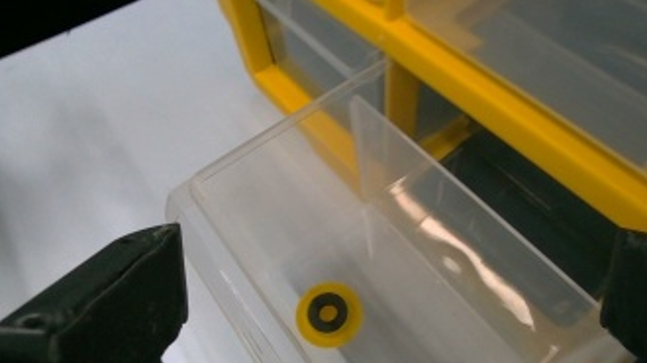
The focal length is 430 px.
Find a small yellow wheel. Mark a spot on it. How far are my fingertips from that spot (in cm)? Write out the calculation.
Where the fingertips would meet: at (384, 230), depth ≈ 11.2 cm
Small yellow wheel: at (328, 309), depth ≈ 19.2 cm
Forward = object depth - fingertip depth = 19.2 - 11.2 = 8.0 cm
Right of the fingertips ≈ -1.9 cm
Down from the fingertips ≈ 4.0 cm
Total distance = √(forward² + right² + down²) = √(8.0² + (-1.9)² + 4.0²) = 9.1 cm
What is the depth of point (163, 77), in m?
0.323
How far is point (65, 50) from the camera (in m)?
0.349
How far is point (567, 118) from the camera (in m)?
0.116
